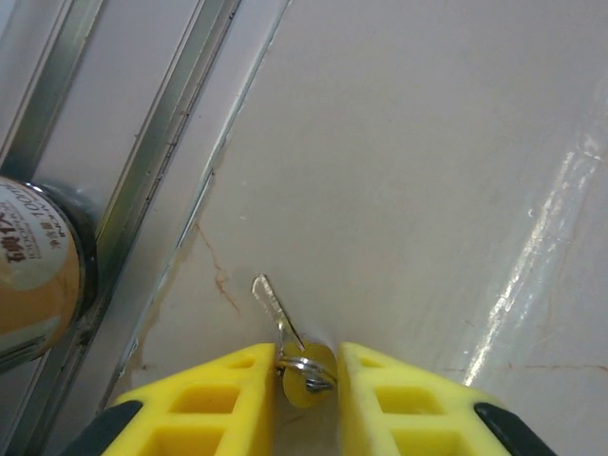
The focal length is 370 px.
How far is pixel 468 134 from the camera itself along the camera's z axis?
0.092 m

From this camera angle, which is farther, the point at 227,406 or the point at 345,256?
the point at 345,256

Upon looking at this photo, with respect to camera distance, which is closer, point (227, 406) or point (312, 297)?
point (227, 406)

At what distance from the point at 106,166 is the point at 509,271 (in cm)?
10.4

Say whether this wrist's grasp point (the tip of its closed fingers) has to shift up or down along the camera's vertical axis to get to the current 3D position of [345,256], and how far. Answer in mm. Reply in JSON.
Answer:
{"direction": "up", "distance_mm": 26}

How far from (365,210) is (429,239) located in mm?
18

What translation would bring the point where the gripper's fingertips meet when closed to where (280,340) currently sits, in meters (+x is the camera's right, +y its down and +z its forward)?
(-0.007, -0.005, 0.001)

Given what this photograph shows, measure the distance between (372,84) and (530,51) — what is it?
3.9 cm

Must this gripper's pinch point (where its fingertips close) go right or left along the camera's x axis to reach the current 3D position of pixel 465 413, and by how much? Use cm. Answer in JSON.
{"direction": "right", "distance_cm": 2.5}

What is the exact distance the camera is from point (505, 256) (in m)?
0.093

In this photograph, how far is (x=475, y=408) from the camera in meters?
0.062

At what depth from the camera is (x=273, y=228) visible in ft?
0.307

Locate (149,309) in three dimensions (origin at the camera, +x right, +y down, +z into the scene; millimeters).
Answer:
(-39, 21, 95)

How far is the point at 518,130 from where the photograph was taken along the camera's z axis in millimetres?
92

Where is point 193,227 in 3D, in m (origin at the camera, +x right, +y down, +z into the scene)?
(-0.027, 0.000, 0.094)

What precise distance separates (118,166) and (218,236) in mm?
30

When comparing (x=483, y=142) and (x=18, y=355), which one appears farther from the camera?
(x=483, y=142)

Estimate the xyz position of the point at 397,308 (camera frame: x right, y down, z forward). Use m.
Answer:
(0.024, 0.020, 0.094)

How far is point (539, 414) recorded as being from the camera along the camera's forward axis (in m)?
0.096

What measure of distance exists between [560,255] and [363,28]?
0.247 ft

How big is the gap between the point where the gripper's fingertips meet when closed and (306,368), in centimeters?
0.5

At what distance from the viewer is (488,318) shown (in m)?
0.094

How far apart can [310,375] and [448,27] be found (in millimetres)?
91

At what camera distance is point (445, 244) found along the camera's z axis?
93mm

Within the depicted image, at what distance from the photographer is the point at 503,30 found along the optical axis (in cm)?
9.0
